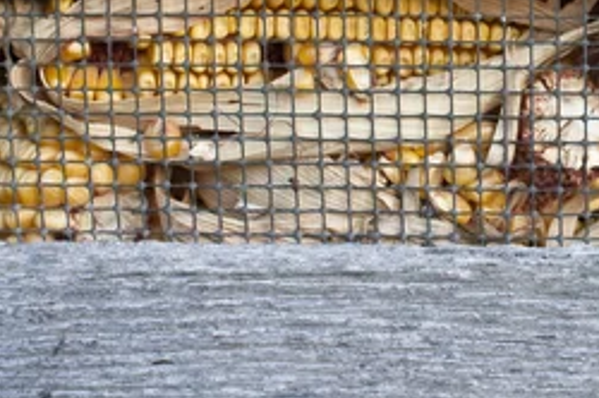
the yellow corn cob at 286,44 range from camera	23.6 in
estimated depth of the corn cob at 259,70	23.5 in
